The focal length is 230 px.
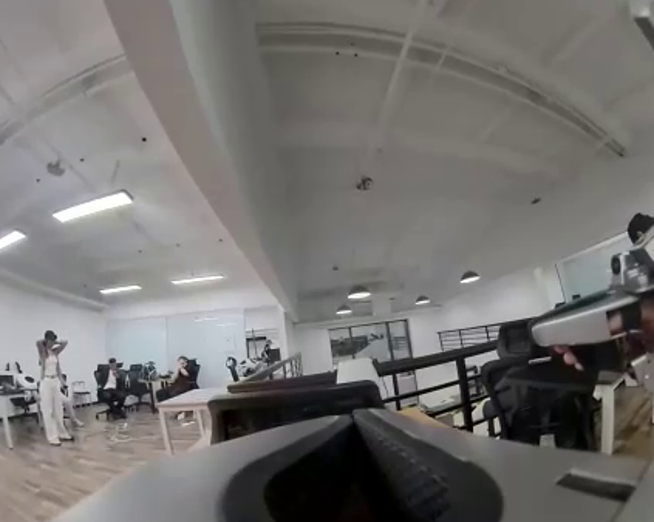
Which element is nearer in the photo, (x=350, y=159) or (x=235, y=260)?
(x=350, y=159)

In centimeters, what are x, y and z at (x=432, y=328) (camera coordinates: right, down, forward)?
(316.1, 196.5, 636.3)

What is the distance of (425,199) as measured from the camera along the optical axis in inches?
153.66

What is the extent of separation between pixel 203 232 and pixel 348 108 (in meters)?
3.439

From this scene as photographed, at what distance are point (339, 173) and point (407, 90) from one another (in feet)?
4.662

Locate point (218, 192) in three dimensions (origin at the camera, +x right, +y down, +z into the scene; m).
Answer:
(-0.675, -0.443, 1.408)

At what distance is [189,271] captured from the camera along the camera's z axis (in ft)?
17.518

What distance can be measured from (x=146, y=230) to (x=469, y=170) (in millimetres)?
5606

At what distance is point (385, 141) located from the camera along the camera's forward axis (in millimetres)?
2804

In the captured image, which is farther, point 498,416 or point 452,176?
point 452,176

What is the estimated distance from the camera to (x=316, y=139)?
2720 mm

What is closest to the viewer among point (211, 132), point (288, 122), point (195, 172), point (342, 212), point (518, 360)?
point (518, 360)

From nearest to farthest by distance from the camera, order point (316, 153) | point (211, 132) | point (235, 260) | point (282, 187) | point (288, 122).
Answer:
point (211, 132)
point (288, 122)
point (316, 153)
point (282, 187)
point (235, 260)

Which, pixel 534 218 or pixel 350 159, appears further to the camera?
pixel 534 218

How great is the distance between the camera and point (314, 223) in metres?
4.347

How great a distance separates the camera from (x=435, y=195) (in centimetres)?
380.1

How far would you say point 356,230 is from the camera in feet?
15.372

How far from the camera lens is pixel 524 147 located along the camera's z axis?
8.979ft

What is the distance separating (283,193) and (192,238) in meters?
2.310

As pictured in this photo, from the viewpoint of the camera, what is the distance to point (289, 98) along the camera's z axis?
2175 millimetres

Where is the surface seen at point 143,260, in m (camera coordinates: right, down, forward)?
(-4.285, -0.153, 4.758)

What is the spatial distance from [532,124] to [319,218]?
11.921 ft

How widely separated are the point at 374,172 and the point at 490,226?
10.815 ft
